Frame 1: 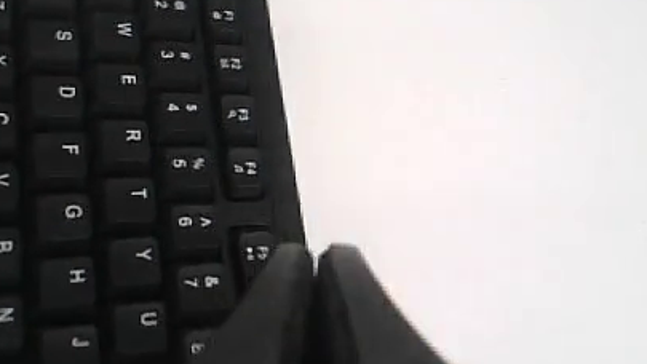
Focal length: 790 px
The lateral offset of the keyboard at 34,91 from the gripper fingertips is eight centimetres left.
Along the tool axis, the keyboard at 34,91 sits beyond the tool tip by twelve centimetres.
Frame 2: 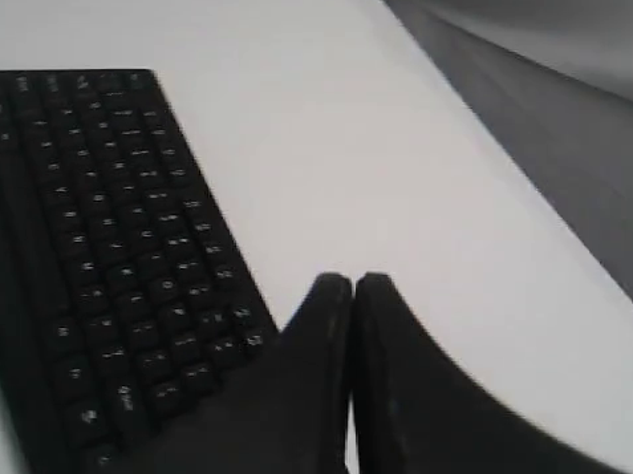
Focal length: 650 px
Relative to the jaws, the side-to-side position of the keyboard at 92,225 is fifteen centimetres left.
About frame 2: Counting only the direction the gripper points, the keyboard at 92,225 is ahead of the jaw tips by twenty-six centimetres.
